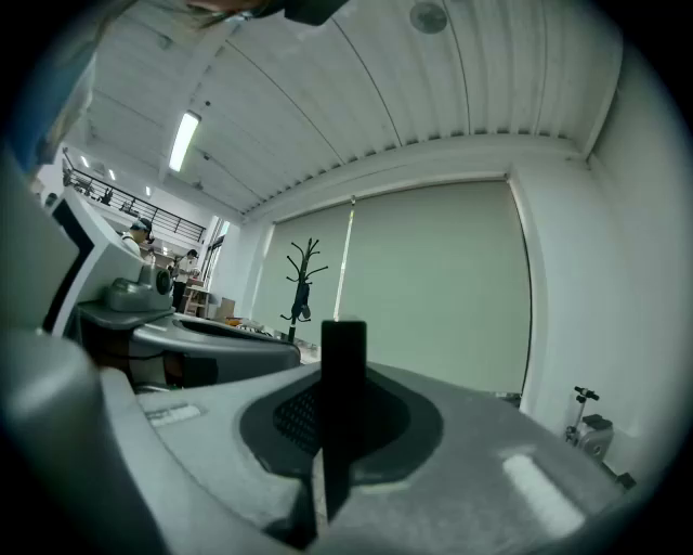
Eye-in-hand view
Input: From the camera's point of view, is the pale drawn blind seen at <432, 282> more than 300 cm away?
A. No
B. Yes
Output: A
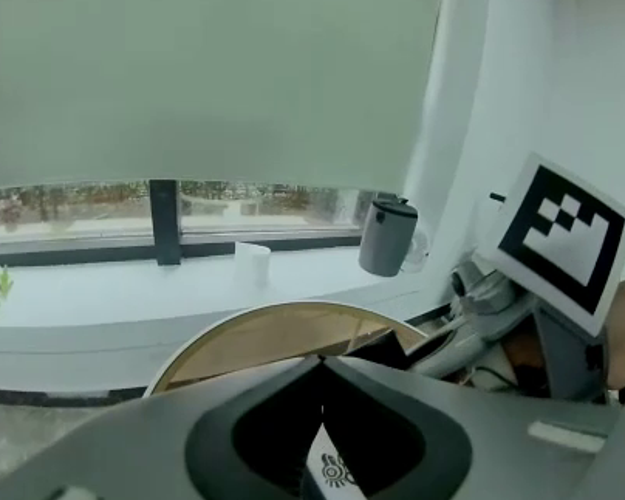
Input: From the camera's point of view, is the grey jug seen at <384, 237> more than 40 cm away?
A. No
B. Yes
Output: B
